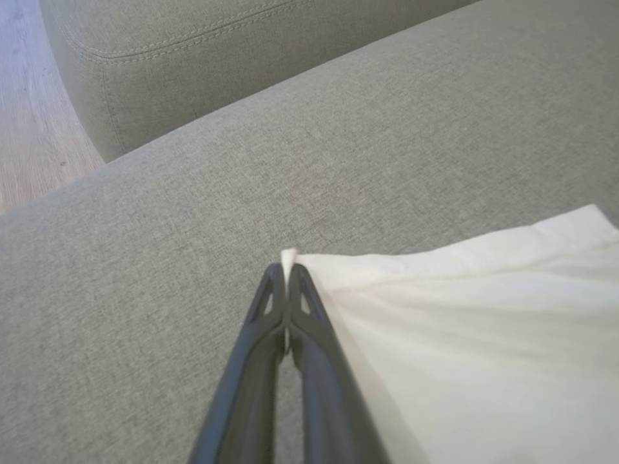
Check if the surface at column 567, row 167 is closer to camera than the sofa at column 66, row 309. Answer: no
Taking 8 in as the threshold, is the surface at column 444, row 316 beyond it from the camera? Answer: no
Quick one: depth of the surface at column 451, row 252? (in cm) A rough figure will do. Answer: 12
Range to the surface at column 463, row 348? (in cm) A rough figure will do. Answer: 11
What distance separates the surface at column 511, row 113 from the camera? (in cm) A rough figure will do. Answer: 16
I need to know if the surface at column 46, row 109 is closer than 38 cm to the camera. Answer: no
